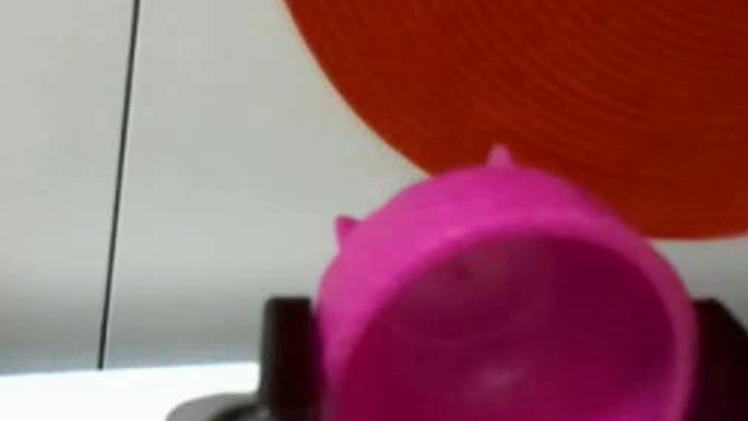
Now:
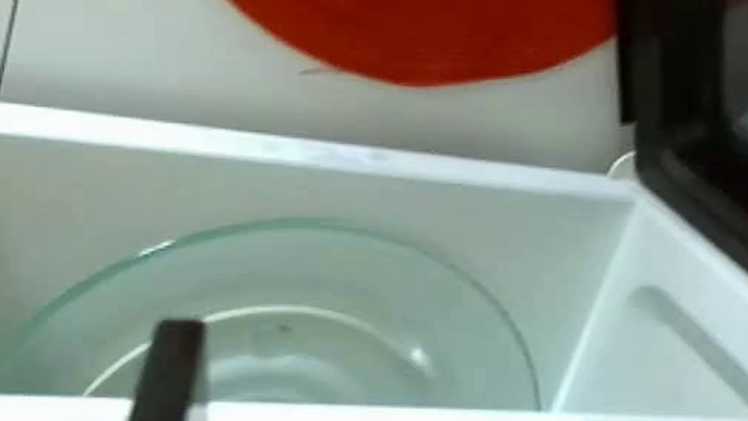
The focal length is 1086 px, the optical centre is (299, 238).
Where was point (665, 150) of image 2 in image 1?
out of view
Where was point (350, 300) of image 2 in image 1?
out of view
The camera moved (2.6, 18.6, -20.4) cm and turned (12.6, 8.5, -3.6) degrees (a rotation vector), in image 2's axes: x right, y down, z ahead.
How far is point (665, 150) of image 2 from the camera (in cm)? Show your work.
In image 1: out of view, so can't triangulate
Depth ≈ 62.1 cm
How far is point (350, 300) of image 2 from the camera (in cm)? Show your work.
In image 1: out of view, so can't triangulate
Depth ≈ 60.7 cm
